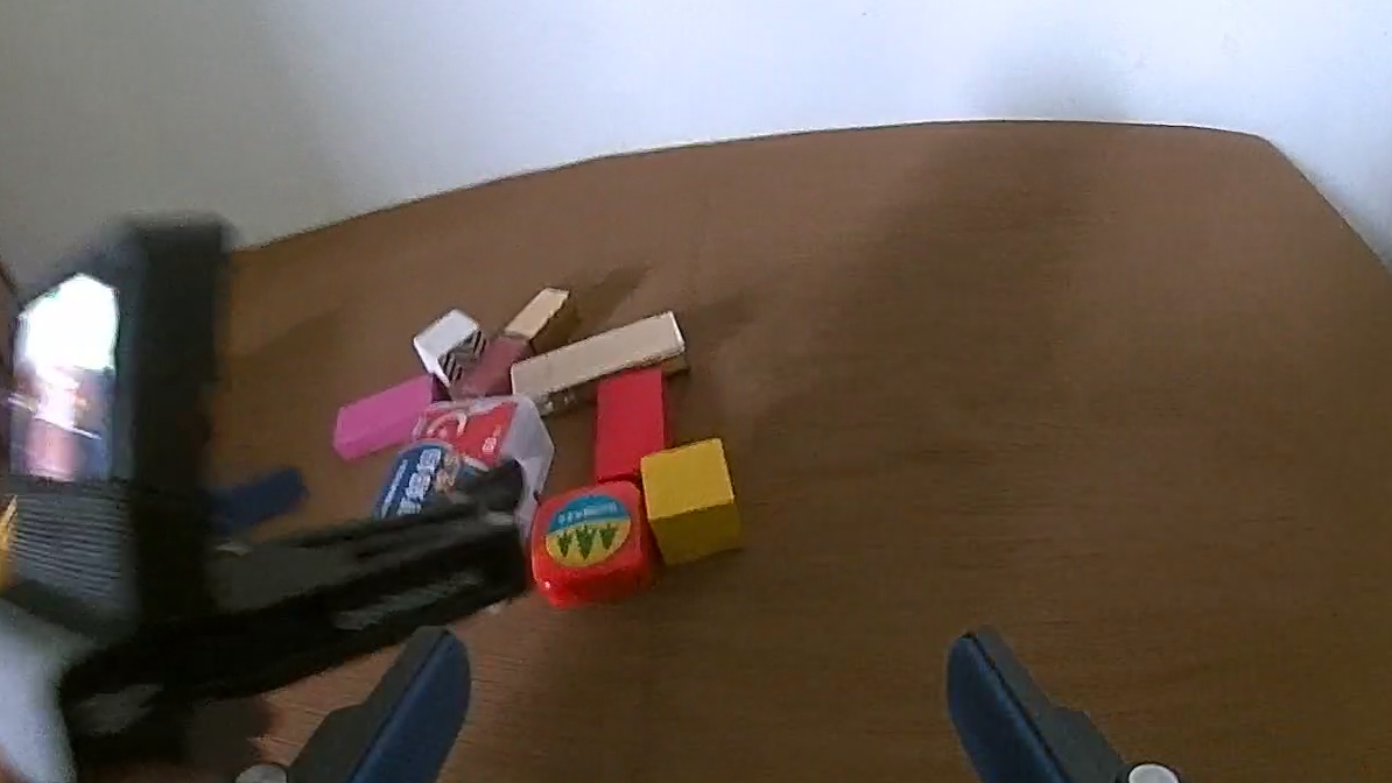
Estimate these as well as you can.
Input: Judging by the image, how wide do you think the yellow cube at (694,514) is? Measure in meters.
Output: 0.031m.
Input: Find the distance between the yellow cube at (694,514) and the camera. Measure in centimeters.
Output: 25.5cm.
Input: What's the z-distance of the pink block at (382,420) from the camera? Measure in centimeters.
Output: 35.2cm.
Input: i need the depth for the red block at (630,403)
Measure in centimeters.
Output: 32.0cm.
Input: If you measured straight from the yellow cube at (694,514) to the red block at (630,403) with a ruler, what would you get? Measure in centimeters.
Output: 8.3cm.
